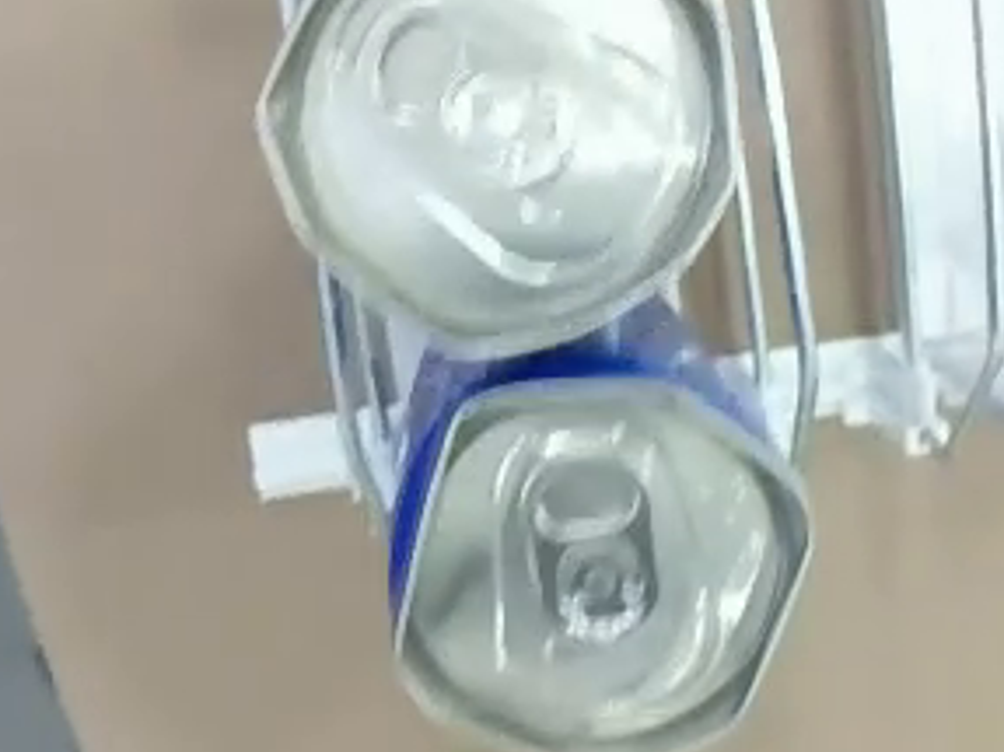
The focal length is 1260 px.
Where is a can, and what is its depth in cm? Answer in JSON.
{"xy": [599, 505], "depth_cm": 14.7}
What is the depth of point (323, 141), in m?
0.13
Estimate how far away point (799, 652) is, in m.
0.31
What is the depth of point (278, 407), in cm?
28.2
